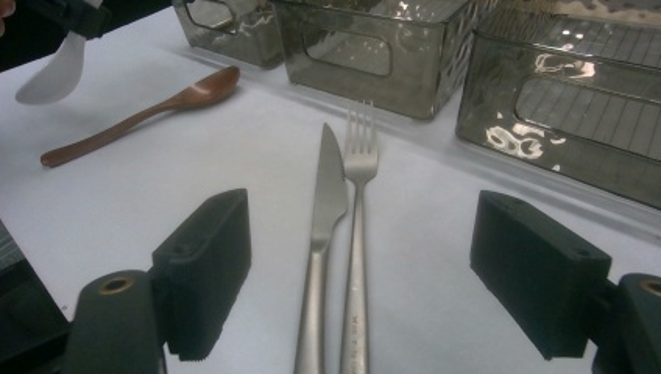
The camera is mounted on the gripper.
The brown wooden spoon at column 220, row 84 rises 1.7 cm from the tabletop.
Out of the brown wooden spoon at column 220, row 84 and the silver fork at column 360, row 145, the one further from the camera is the brown wooden spoon.
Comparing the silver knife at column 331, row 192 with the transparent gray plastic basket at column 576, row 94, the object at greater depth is the transparent gray plastic basket.
